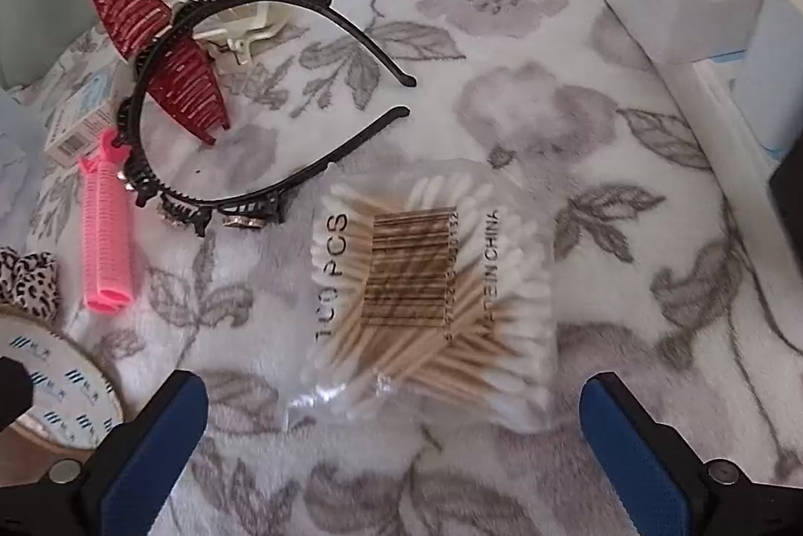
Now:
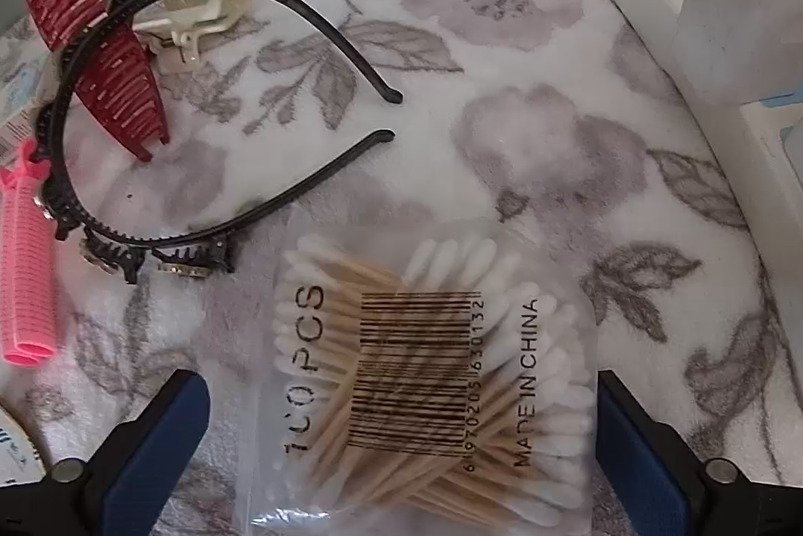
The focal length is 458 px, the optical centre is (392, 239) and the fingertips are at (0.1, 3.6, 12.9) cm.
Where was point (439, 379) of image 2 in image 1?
[428, 272]
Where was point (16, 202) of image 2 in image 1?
[98, 181]
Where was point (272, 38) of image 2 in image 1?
[312, 41]
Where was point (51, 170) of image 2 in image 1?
[131, 152]
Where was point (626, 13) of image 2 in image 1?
out of view
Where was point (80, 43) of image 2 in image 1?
[151, 50]
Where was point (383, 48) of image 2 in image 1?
[401, 44]
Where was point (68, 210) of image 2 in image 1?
[147, 182]
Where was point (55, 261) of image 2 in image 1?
[133, 226]
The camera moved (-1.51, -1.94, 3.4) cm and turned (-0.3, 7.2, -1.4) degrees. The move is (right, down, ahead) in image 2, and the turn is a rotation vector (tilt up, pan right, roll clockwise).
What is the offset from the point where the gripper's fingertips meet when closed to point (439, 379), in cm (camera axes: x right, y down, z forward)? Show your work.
In image 1: (428, 272)
Lens distortion: small
Without the rotation = (428, 272) rotated by (0.3, -7.2, 1.4) degrees = (370, 270)
Parallax in y = 270 − 379 = -109 px
Pixels from centre = 270 − 239 = 31 px
Depth = (focal length × move down − pixels from centre × move ahead) / parallax = (458 × (-1.94) − 31 × 3.4) / (-109) = (-888.52 − 105.4) / (-109) = -993.92 / (-109) = 9.1 cm
Right of the camera = (x − centre x) × depth / focal length = (439 − 392) × 9.1 / 458 = 0.9 cm
Down from the camera = (y − centre y) × depth / focal length = (379 − 239) × 9.1 / 458 = 2.8 cm
Offset = (right, down, depth) − fingertips = (0.9, 2.8, 9.1) − (0.1, 3.6, 12.9) = (0.8, -0.8, -3.8) cm
Is that point where the fingertips would close? maybe
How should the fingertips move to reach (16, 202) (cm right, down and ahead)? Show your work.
In image 1: (98, 181)
Lens distortion: too large to triangulate
Estimated depth ≈ 14.8 cm
Right of the camera ≈ -16.3 cm
Down from the camera ≈ -1.6 cm
Offset = (right, down, depth) − fingertips = (-16.3, -1.6, 14.8) − (0.1, 3.6, 12.9) = (-16.4, -5.2, 1.9) cm
Is that point where the fingertips would close? no
